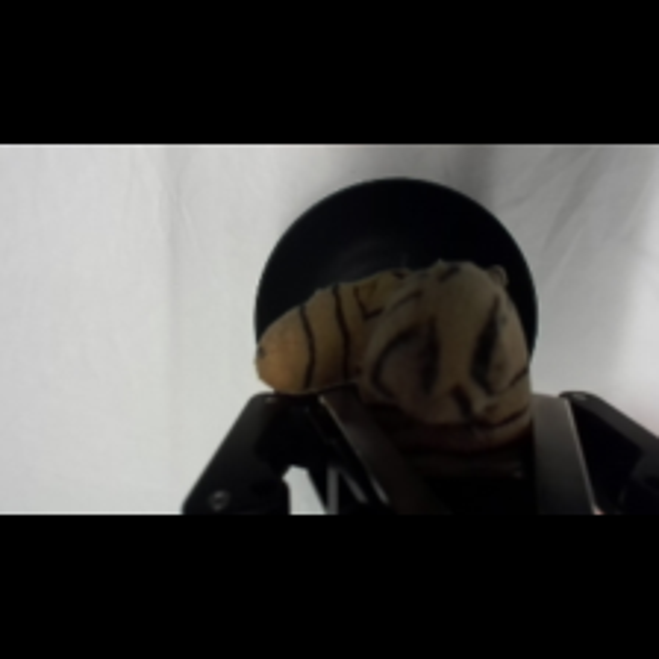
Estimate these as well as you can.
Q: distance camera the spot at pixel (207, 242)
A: It's 28.7 centimetres away.
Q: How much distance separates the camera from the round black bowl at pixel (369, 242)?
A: Close to 27.1 centimetres.
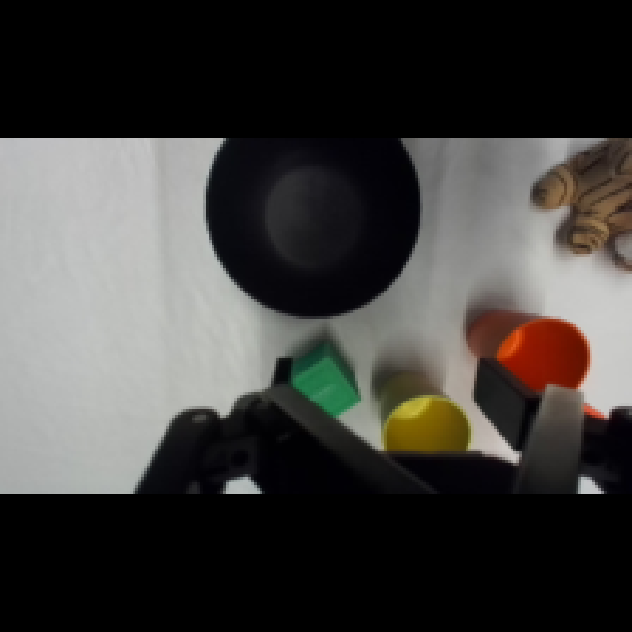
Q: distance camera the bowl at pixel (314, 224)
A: It's 33.6 centimetres away.
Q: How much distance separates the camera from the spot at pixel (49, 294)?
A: Close to 35.7 centimetres.
